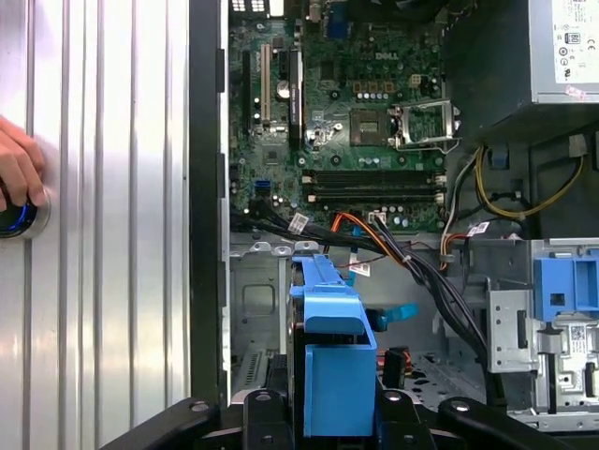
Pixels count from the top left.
the point at x=588, y=82 z distance from camera (centimeters): 28.6
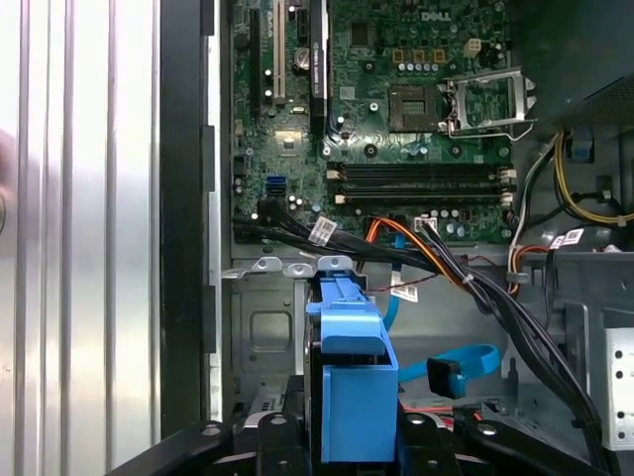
the blue carrier at x=352, y=382 z distance from camera (centimeters): 10.6
